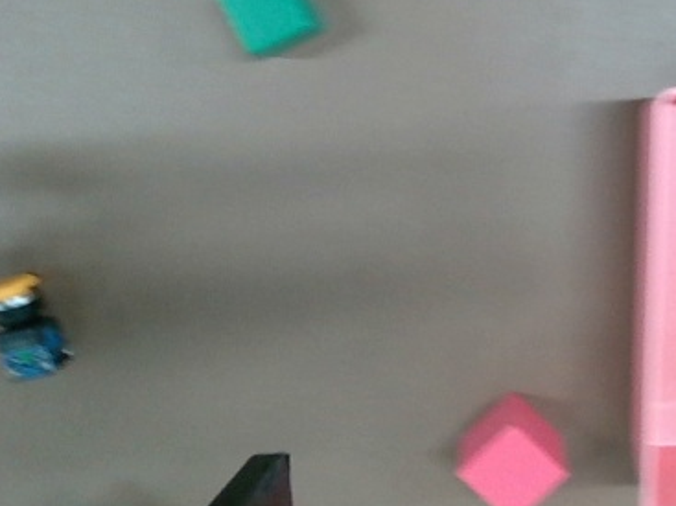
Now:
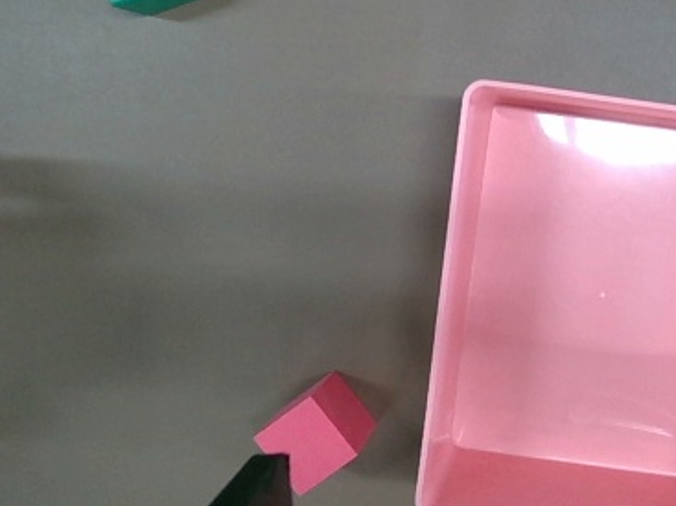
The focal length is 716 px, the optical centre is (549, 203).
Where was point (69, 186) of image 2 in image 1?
[211, 246]
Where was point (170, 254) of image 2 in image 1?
[328, 300]
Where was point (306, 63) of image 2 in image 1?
[448, 85]
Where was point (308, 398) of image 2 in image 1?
[504, 424]
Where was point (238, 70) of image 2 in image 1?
[376, 102]
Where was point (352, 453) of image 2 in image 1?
[560, 473]
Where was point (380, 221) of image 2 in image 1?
[542, 237]
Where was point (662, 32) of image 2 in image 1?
out of view
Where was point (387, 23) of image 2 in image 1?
[528, 33]
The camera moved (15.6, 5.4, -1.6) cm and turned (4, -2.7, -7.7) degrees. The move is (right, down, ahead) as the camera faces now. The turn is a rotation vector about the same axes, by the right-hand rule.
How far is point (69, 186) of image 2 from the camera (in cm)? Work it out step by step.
In image 1: (211, 246)
Lens distortion: too large to triangulate
Estimated depth ≈ 60.0 cm
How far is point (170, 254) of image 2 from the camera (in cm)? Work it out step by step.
In image 1: (328, 300)
Lens distortion: small
Corrected for the turn = (328, 300) rotated by (-4, 2.7, 7.7) degrees = (348, 321)
Parallax in x = 348 - 170 = 178 px
Pixels from centre = 348 - 549 = -201 px
Depth = (focal length * move right - pixels from centre * move ahead) / parallax = (716 * 15.6 - (-201) * (-1.6)) / 178 = (11169.6 - 321.6) / 178 = 10848 / 178 = 60.9 cm
